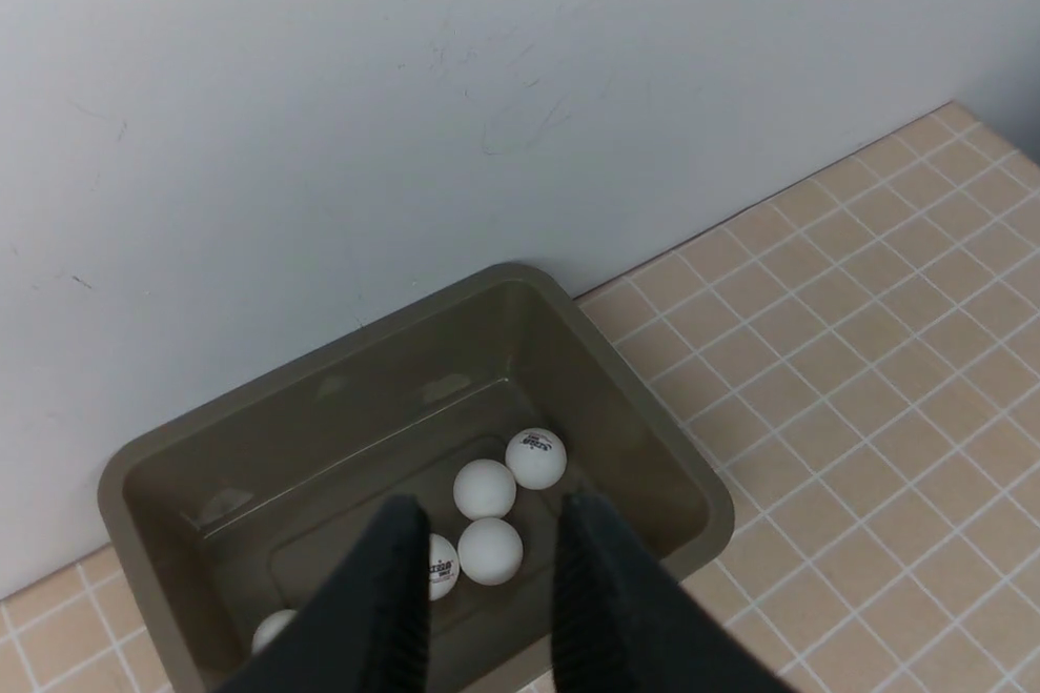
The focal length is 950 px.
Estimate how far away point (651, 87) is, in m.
0.573
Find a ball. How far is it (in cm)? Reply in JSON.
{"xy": [491, 542], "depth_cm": 56.8}
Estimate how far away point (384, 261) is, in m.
0.553
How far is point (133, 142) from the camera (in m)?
0.395
